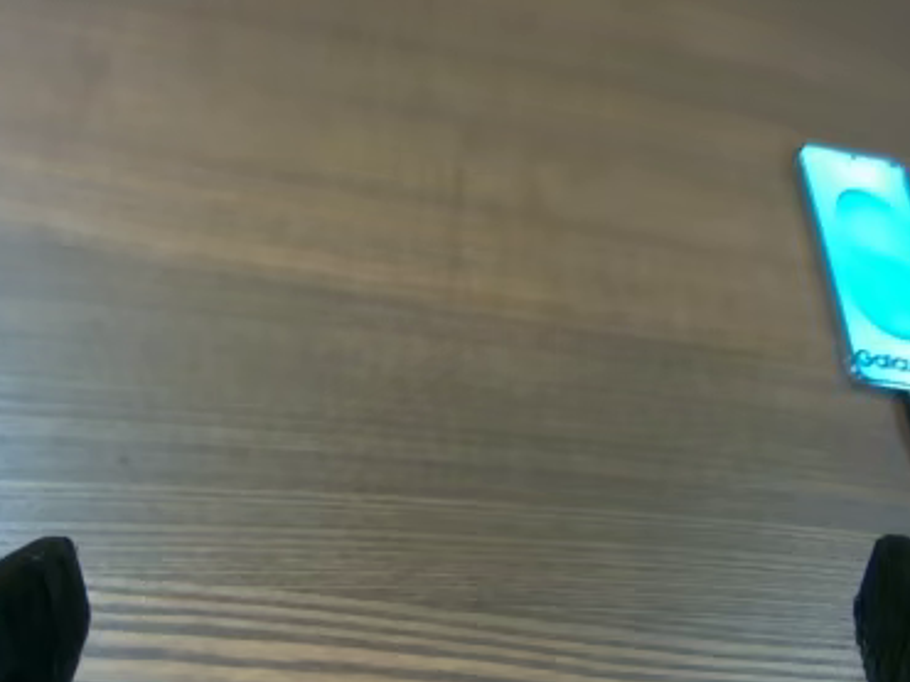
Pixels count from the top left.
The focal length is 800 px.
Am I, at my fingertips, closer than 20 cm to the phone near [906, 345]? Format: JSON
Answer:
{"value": false}
